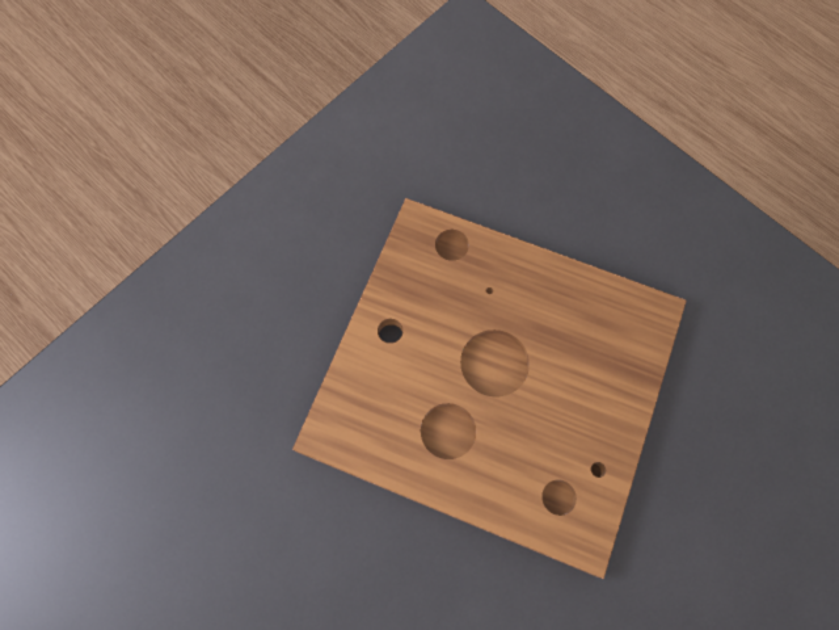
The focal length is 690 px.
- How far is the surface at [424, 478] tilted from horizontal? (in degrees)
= 0
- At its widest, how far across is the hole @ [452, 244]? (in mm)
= 21
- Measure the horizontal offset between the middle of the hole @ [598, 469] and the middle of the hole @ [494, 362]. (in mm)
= 82
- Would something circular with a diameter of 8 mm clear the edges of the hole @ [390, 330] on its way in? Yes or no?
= yes
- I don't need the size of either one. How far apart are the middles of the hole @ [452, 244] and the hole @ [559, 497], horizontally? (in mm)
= 160
